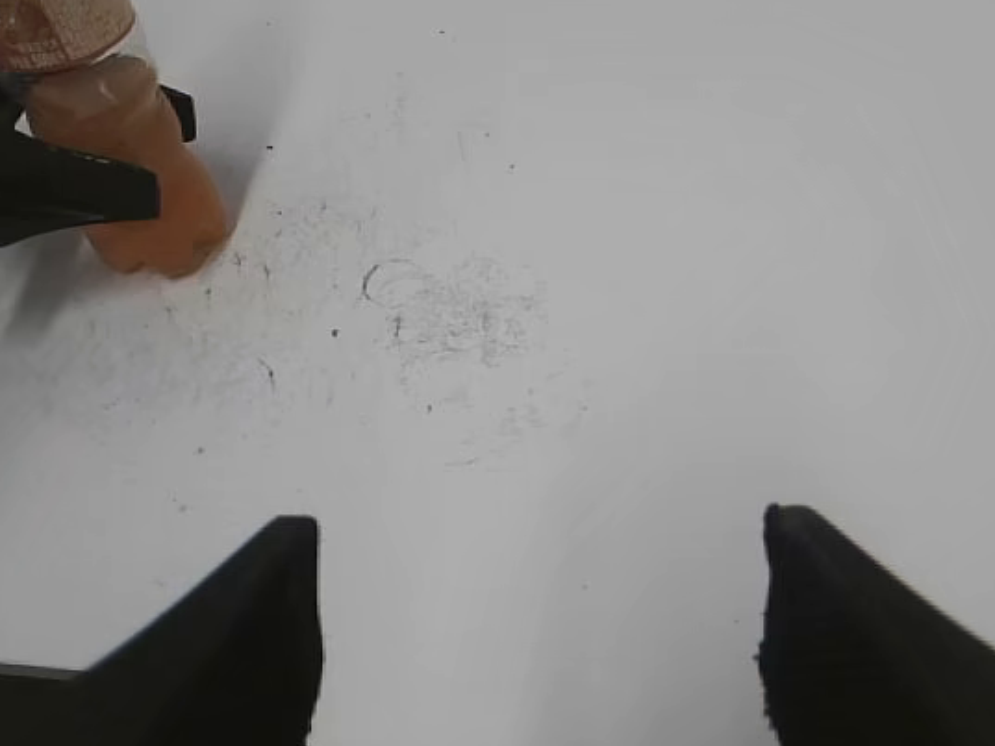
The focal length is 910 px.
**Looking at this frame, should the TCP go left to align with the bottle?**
Yep.

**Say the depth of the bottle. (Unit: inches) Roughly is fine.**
13 in.

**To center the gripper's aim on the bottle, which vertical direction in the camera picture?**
Up.

